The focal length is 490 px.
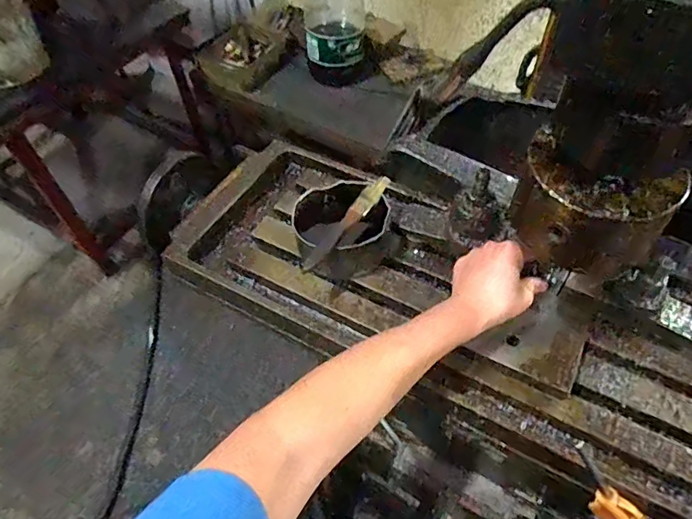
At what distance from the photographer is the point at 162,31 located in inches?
58.95

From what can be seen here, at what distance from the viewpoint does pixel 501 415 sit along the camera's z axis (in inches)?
18.63

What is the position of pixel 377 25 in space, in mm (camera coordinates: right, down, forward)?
(107, -770, 1604)

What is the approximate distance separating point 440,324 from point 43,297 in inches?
64.99

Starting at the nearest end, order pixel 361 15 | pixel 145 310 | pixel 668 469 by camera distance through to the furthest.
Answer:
pixel 668 469 < pixel 361 15 < pixel 145 310

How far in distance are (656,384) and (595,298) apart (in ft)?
0.326

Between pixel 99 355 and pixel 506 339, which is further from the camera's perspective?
pixel 99 355

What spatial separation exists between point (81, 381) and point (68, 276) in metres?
0.415

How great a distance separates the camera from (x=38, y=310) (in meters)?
1.643

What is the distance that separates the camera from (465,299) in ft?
1.480

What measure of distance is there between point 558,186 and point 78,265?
1.720 meters

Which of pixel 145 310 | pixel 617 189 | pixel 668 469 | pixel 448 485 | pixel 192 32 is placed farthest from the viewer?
pixel 192 32

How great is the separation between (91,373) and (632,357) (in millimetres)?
1483

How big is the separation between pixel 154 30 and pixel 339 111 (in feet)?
1.949

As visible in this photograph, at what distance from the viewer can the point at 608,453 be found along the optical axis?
1.471ft

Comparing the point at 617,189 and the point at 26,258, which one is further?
the point at 26,258

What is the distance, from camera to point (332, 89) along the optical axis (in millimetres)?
1522

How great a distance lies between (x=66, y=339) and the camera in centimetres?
157.5

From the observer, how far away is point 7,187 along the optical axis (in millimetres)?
2071

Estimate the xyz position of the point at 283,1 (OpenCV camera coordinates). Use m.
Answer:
(-0.212, -0.898, 1.708)

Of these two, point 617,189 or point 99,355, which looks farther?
point 99,355

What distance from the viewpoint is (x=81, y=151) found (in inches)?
70.94

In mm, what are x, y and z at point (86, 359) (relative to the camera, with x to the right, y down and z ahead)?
(-784, 302, 1527)
